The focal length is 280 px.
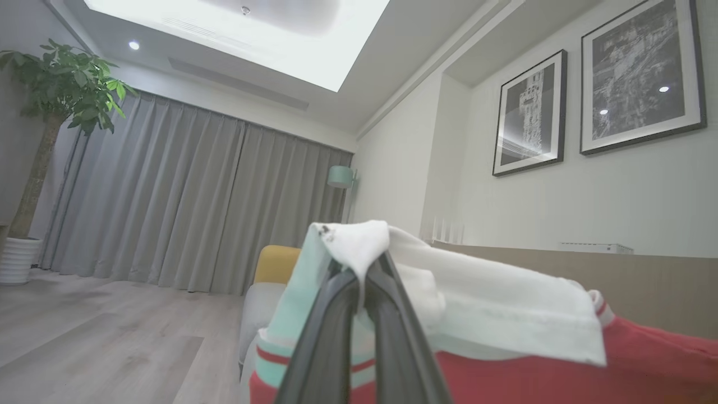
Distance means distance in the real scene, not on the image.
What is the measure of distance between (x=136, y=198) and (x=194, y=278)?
1.06 m

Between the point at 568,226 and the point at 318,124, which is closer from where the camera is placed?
the point at 568,226

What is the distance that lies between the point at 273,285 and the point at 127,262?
1.84m

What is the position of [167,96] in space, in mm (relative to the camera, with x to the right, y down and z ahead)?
(-2169, -1333, 3038)

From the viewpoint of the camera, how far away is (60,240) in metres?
2.58

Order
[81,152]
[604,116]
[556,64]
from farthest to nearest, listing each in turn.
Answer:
[81,152], [556,64], [604,116]

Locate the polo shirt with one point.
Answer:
(505, 314)

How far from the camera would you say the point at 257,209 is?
3.30m

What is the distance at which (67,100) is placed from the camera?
210.5 cm

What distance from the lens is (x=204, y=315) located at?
2.22m

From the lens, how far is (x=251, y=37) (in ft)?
7.99

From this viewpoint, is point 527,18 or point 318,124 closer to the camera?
point 527,18

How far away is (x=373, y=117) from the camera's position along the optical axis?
316.5 cm

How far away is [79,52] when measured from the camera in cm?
212.5

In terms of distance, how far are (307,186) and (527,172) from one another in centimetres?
261.5

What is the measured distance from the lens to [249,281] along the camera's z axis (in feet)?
10.46

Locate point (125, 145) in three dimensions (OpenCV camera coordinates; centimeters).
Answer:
(-252.1, -74.2, 287.6)

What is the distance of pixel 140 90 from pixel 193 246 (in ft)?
6.02
